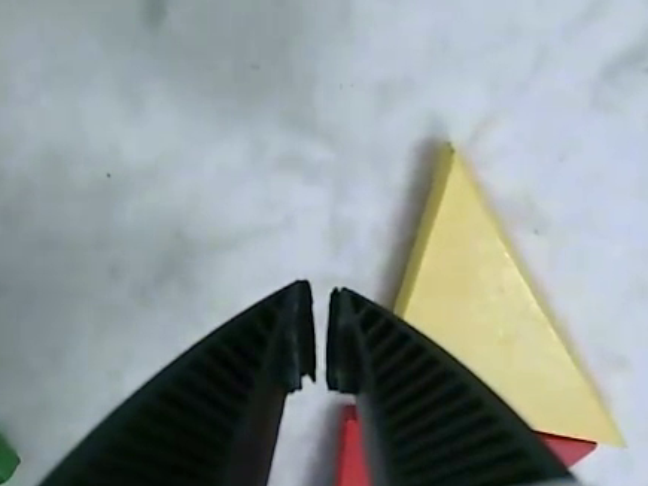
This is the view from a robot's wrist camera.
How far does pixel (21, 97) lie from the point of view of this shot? Maybe 14.8 centimetres.
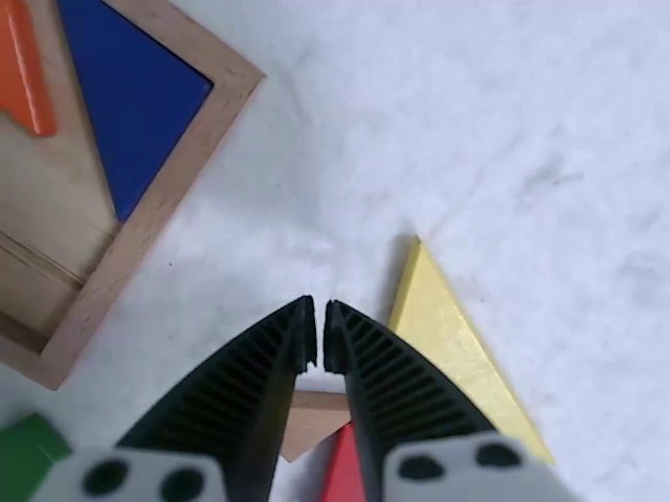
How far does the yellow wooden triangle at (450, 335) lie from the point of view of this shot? Maybe 14.5 centimetres.
